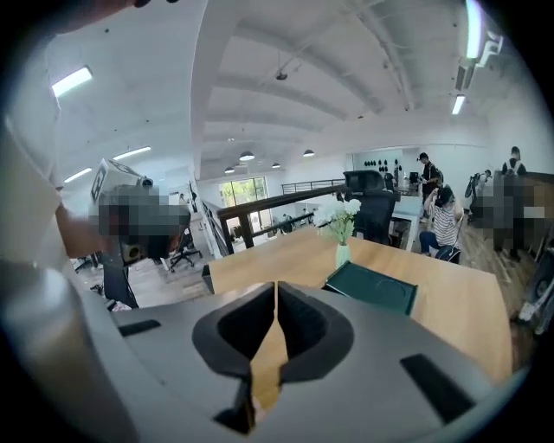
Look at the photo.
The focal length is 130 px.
How far back from the lens is pixel (382,136), in feet? Leave out the unit.
12.3

How do pixel (212,114) and pixel (235,139) compare, which is closer to the camera?
pixel (212,114)

Checking: how far is pixel (334,144) from my camera right now, in feet? Leave out the unit.
17.5

How far into the scene is pixel (247,99), counting from the camera, in feet? Leave out the unit.
8.9

Depth comparison between pixel (188,117) and pixel (331,147): which is farther?
pixel (331,147)

